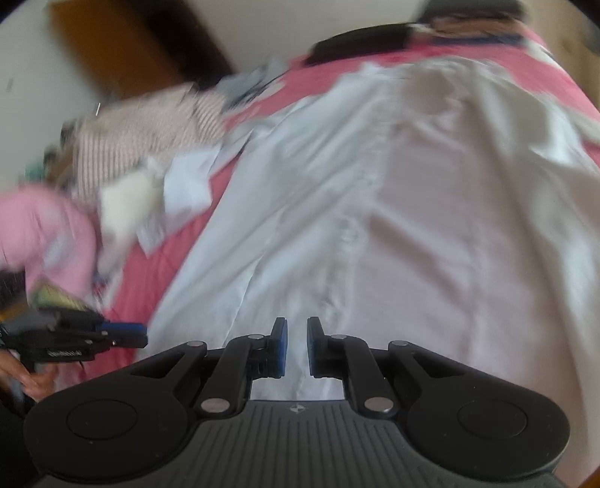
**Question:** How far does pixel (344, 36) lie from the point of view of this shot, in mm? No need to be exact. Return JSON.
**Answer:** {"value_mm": 640}

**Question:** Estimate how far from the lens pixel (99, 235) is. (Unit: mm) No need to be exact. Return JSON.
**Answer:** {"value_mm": 450}

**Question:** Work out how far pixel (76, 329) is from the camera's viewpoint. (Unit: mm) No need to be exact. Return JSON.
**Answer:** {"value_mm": 210}

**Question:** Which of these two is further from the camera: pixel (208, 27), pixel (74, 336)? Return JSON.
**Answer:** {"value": "pixel (208, 27)"}

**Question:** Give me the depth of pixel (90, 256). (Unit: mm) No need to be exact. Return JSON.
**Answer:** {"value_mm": 440}

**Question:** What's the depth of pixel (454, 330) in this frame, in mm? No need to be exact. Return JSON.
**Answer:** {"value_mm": 173}

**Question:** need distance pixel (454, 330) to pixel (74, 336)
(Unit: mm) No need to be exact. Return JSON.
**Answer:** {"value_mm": 333}

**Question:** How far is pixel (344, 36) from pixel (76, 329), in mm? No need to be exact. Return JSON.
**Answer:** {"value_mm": 925}

